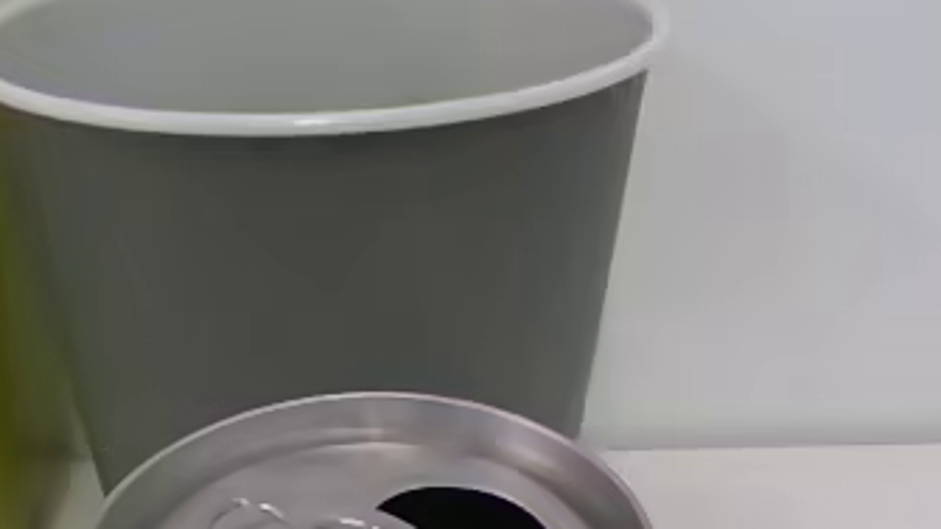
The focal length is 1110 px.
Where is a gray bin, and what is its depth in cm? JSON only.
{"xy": [222, 188], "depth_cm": 25.5}
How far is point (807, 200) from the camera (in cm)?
47.1
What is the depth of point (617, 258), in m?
0.485
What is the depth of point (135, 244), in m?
0.272
